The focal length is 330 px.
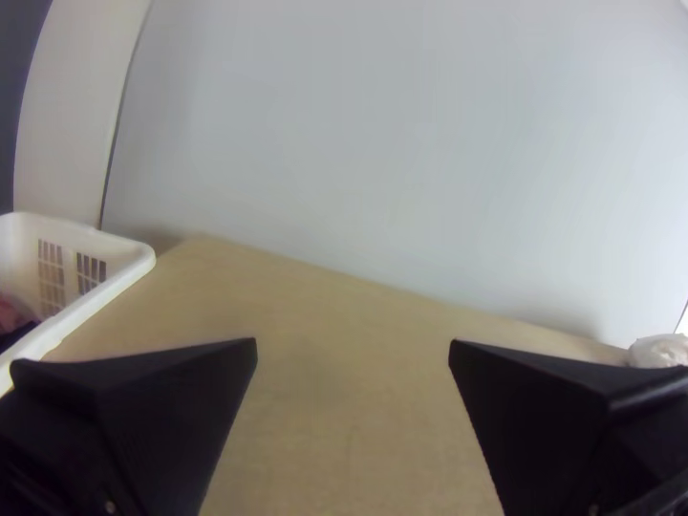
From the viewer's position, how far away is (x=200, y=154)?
2.086ft

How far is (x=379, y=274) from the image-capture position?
0.704m

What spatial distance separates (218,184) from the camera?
656 mm

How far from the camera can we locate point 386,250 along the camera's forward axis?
2.252 ft

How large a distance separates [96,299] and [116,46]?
0.710m

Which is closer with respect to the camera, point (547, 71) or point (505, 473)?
point (505, 473)

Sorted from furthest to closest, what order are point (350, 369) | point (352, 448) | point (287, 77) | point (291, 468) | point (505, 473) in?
point (287, 77)
point (350, 369)
point (352, 448)
point (291, 468)
point (505, 473)

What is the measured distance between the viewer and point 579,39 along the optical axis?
496mm

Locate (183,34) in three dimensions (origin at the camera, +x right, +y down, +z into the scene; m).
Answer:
(-0.360, -0.499, 0.548)

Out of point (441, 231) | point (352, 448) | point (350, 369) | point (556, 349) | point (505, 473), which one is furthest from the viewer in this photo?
point (441, 231)

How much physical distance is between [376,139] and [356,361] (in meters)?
0.441

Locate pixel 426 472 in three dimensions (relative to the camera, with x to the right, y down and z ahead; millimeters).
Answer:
(65, 170, 215)

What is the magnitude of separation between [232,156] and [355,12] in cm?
39.2

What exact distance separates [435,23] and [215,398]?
0.717m

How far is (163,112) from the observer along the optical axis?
606 mm

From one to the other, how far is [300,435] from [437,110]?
60.3cm

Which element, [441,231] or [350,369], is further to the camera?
[441,231]

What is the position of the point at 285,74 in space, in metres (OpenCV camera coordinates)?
(-0.119, -0.367, 0.578)

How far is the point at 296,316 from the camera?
39.2 cm

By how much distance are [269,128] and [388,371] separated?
51.1 centimetres

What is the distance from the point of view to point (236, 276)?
0.442m

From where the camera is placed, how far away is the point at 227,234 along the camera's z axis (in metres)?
0.690

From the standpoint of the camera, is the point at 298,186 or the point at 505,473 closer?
the point at 505,473
